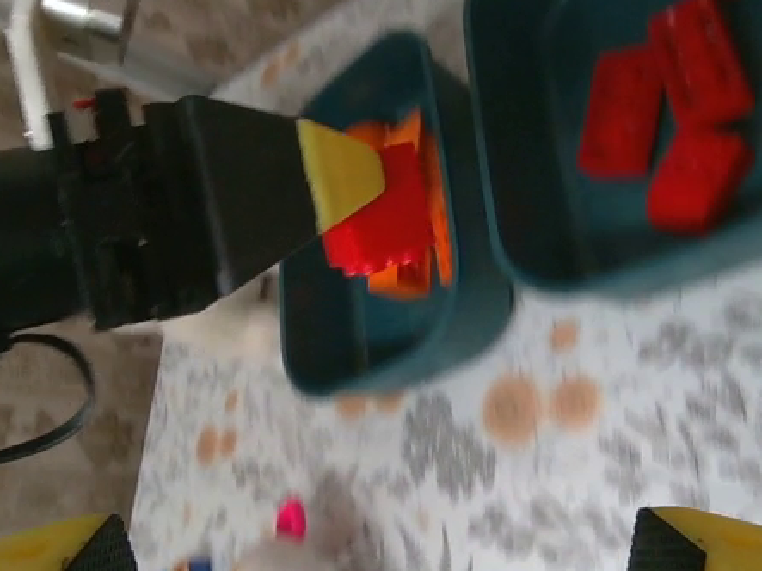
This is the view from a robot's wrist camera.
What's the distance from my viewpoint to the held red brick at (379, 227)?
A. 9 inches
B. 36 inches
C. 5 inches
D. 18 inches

A

